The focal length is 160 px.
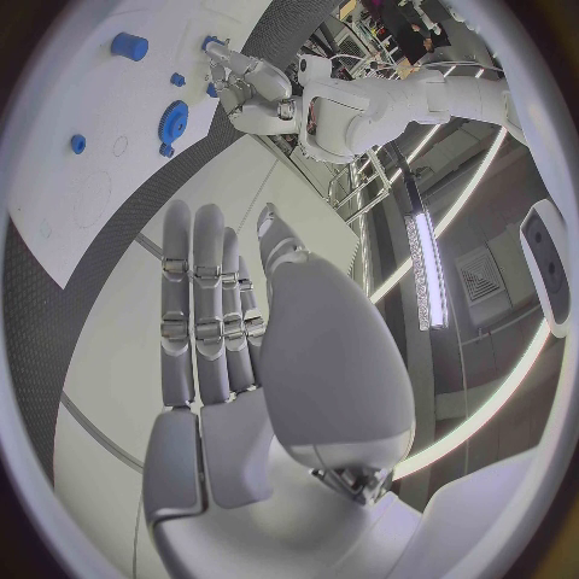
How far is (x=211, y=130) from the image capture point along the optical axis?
315 millimetres

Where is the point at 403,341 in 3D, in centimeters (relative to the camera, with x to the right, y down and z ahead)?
(152.4, 54.4, 170.5)

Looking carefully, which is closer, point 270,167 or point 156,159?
point 156,159

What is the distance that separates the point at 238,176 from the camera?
1084 millimetres

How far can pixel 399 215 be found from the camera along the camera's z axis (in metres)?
2.319

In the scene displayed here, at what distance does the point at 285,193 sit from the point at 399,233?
2157 millimetres

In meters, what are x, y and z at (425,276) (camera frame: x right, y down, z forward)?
(0.506, -0.034, 0.453)

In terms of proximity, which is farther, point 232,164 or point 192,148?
point 232,164

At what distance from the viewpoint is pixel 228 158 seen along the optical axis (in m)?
1.005

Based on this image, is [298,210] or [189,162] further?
[298,210]

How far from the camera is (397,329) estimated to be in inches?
72.15

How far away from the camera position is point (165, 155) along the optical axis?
0.193 metres

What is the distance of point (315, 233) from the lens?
127.6 centimetres

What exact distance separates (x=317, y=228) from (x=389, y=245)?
1.848m

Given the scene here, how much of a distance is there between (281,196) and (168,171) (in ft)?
3.389

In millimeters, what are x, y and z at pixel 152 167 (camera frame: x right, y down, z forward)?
(-223, -166, 194)

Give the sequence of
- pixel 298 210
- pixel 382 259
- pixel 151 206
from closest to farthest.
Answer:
pixel 151 206, pixel 298 210, pixel 382 259

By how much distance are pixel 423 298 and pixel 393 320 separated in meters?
1.829

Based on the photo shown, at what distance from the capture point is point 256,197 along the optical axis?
117.7 centimetres

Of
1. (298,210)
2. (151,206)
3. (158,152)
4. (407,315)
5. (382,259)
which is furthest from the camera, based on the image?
(382,259)

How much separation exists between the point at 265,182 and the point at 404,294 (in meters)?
2.075

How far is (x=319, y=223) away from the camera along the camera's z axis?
1.271 metres
